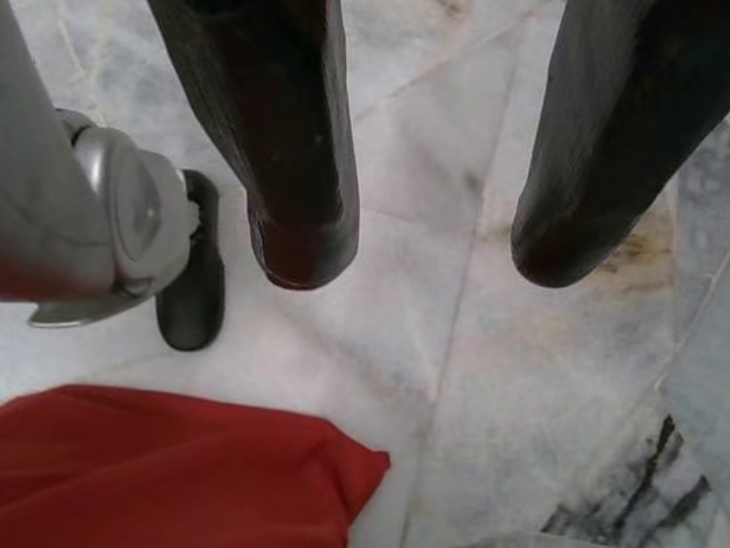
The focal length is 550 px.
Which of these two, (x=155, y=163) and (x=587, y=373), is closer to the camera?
(x=155, y=163)

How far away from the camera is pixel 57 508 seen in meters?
0.27

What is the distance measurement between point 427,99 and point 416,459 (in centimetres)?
41.1

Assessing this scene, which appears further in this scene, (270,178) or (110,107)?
(110,107)

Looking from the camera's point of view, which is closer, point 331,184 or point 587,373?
point 331,184

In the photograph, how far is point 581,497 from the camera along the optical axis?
602 millimetres

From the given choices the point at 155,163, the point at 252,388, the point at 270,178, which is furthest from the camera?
the point at 252,388

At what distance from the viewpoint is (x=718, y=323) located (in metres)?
0.64

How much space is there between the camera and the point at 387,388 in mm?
597

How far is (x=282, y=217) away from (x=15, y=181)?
163 mm

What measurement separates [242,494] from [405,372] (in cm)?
26.1

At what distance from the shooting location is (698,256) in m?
0.65

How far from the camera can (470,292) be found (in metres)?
0.62

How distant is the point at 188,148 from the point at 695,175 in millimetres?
618

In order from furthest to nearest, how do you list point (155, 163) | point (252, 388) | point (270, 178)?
1. point (252, 388)
2. point (155, 163)
3. point (270, 178)

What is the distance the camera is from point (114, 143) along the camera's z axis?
278 millimetres

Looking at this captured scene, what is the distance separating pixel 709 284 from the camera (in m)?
0.65

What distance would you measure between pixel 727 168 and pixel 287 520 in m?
0.68

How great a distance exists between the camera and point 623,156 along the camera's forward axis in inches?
2.52

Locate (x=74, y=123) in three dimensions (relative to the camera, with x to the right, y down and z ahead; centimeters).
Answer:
(-14.2, -7.4, 27.2)

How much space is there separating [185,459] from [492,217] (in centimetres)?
42.0

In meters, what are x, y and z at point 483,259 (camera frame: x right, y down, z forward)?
(0.136, -0.017, 0.627)

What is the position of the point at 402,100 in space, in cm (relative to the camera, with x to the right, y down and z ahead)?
(4.4, -20.4, 64.1)
